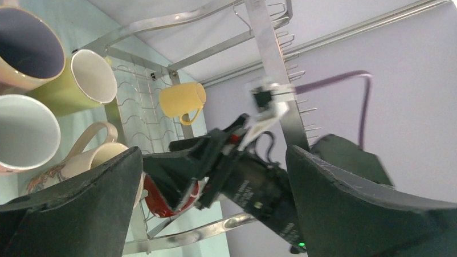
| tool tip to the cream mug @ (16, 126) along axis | 99 millimeters. |
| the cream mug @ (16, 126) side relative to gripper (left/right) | Left. |
